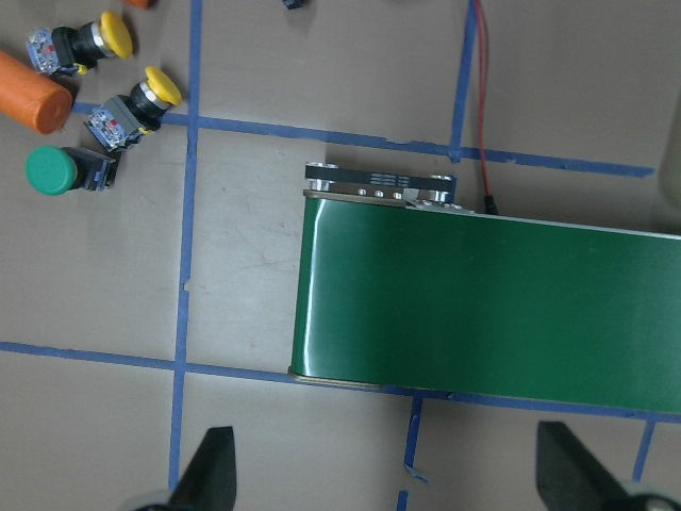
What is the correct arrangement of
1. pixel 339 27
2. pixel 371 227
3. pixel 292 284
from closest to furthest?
pixel 371 227
pixel 339 27
pixel 292 284

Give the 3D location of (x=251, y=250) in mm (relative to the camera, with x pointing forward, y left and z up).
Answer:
(468, 87, 7)

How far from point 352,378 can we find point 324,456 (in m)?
0.14

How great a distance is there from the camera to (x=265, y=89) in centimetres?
44.0

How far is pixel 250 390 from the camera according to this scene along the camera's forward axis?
0.50m

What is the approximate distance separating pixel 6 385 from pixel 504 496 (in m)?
0.52

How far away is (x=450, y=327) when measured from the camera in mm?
406

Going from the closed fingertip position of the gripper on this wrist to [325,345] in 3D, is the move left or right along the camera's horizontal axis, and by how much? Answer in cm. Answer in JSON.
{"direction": "left", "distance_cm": 2.8}

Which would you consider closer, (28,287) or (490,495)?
(28,287)

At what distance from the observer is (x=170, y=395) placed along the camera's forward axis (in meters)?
0.50

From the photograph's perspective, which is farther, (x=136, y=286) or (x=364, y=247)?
(x=136, y=286)

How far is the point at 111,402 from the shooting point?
500 mm

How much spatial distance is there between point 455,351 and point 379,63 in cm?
25.8

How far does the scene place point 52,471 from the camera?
0.52m

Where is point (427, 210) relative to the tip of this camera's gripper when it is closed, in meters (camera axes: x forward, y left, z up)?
(0.229, -0.054, 0.095)

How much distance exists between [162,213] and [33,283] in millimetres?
146

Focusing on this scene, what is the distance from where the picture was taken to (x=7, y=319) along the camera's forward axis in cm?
48.3

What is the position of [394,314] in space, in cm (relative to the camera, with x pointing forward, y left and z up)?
(40.4, -4.2, -4.7)

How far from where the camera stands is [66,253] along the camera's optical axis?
47.0cm

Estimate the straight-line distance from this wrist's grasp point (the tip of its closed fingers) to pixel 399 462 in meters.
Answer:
0.39

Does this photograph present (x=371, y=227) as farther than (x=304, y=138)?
No

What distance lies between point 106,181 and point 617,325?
46.2 cm

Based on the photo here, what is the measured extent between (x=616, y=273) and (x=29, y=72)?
511 mm

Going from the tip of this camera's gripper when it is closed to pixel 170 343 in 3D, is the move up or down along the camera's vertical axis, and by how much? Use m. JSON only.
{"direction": "down", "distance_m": 0.027}

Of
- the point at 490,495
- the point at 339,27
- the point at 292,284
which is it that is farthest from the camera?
the point at 490,495

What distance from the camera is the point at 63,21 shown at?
43.0 cm

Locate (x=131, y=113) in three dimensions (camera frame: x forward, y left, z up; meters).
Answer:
(0.418, 0.180, 0.122)
